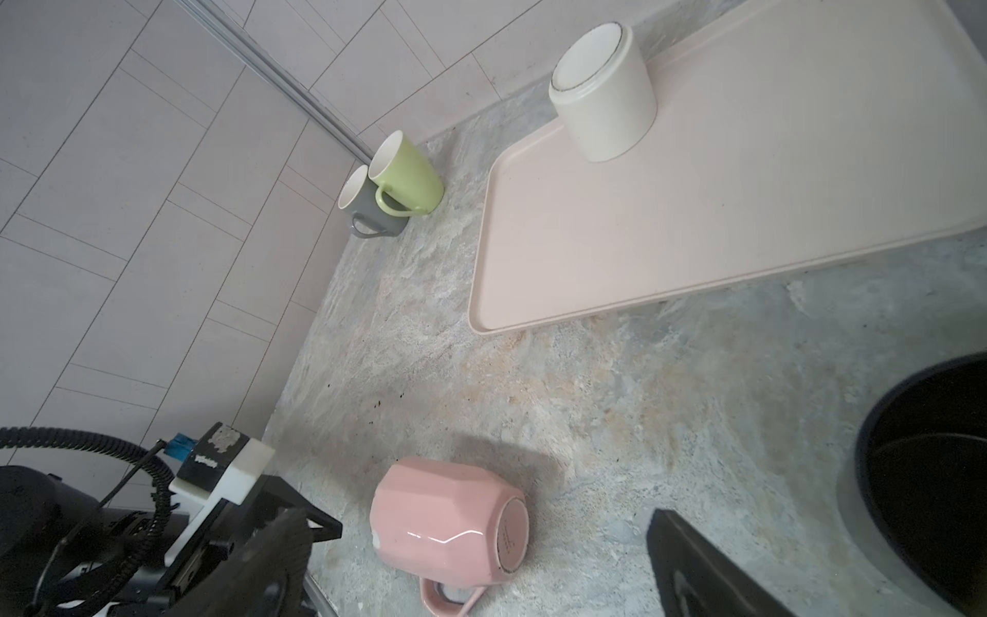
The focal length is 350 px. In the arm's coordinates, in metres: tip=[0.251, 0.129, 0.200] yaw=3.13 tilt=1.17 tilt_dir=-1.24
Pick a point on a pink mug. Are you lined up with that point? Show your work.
Pink mug: at (447, 515)
Spot straight below the gripper: (667, 553)
Gap right in the picture ≈ -0.131 m
Gap up in the picture ≈ 0.023 m
Picture right, in the arm's axes = (cos(yaw), sin(yaw)) = (cos(3.13), sin(3.13)) = (-1.000, 0.012)
Picture up, in the arm's axes = (-sin(yaw), cos(yaw)) = (-0.012, -1.000)
Move = gap right × picture right + gap up × picture up = -0.131 × (-1.000, 0.012) + 0.023 × (-0.012, -1.000) = (0.131, -0.025) m
Goal = tip + move = (0.251, 0.129) + (0.131, -0.025) = (0.382, 0.104) m
Distance to move = √(0.131² + (-0.025)²) = 0.133 m
Lined up (within 0.02 m)? 0.133 ≥ 0.02, so no
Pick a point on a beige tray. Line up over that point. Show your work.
Beige tray: at (810, 155)
Spot straight below the gripper: (667, 553)
Gap right in the picture ≈ 0.165 m
Gap up in the picture ≈ 0.231 m
Picture right, in the arm's axes = (cos(yaw), sin(yaw)) = (cos(3.13), sin(3.13)) = (-1.000, 0.012)
Picture up, in the arm's axes = (-sin(yaw), cos(yaw)) = (-0.012, -1.000)
Move = gap right × picture right + gap up × picture up = 0.165 × (-1.000, 0.012) + 0.231 × (-0.012, -1.000) = (-0.168, -0.229) m
Goal = tip + move = (0.251, 0.129) + (-0.168, -0.229) = (0.083, -0.100) m
Distance to move = √((-0.168)² + (-0.229)²) = 0.284 m
Lined up to begin with (within 0.02 m)? 0.284 ≥ 0.02, so no
